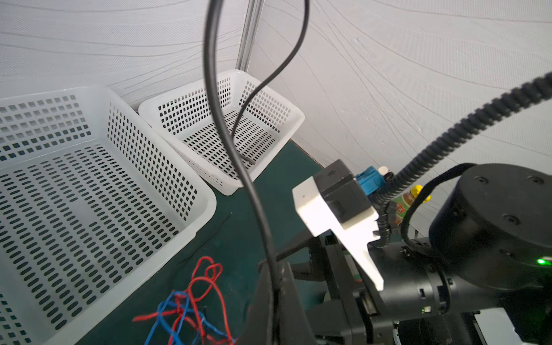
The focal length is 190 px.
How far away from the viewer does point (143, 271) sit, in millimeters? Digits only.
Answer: 221
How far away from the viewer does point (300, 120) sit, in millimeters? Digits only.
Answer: 543
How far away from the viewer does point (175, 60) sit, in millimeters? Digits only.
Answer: 510
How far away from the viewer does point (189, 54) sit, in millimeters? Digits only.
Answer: 530
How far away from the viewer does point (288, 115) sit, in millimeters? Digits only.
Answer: 584
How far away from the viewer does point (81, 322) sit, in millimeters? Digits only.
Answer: 182
